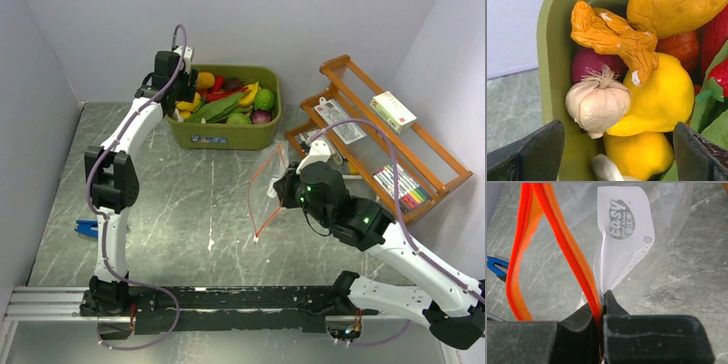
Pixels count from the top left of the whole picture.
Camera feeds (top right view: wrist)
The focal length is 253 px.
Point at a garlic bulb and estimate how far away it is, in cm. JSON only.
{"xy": [598, 102], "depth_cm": 18.8}
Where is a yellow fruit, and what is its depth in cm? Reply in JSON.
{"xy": [638, 154], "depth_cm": 22.9}
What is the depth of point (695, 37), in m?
0.24
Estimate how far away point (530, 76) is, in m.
0.37
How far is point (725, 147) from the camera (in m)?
0.19
